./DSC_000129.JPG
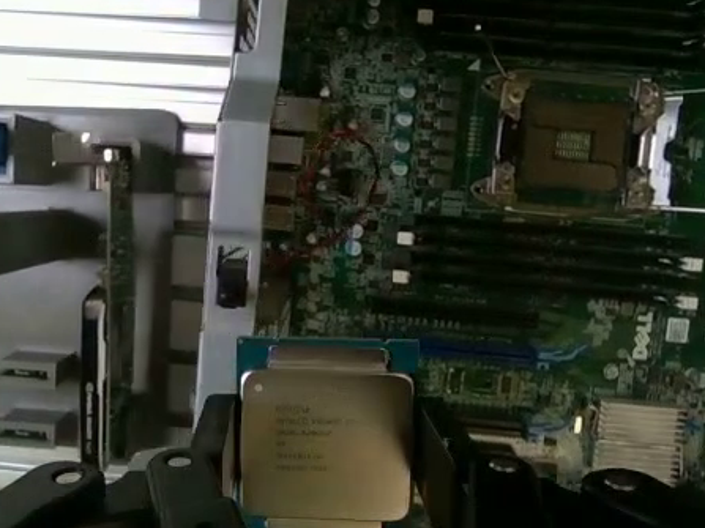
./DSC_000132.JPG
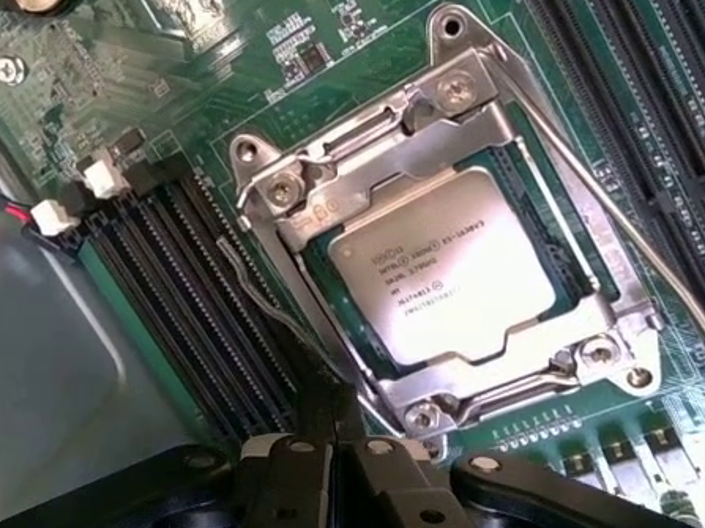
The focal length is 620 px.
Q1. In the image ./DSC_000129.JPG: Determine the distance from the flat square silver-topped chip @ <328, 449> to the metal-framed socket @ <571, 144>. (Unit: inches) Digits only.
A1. 10.4

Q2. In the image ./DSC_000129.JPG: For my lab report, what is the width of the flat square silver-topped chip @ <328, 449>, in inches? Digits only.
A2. 1.5

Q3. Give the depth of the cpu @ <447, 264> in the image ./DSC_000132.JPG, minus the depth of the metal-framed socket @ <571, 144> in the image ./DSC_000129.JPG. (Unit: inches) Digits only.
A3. -7.4

